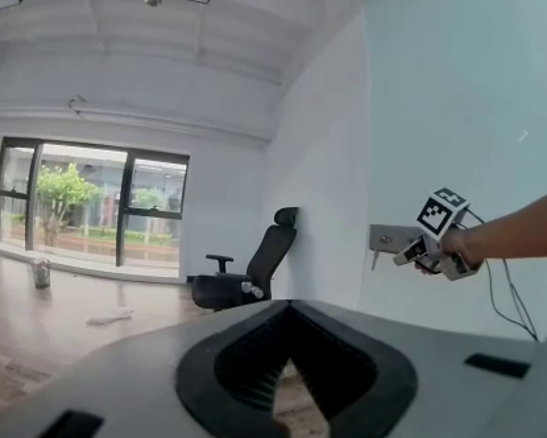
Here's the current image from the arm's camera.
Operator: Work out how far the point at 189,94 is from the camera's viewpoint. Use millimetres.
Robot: 2355 millimetres
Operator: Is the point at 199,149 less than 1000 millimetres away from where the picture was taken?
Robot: no
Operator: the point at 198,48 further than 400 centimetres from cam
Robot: no
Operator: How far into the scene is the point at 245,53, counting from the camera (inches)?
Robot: 91.5 inches
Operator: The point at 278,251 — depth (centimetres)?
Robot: 155.7 centimetres
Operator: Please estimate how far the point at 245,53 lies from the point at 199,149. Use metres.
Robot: 1.585 metres
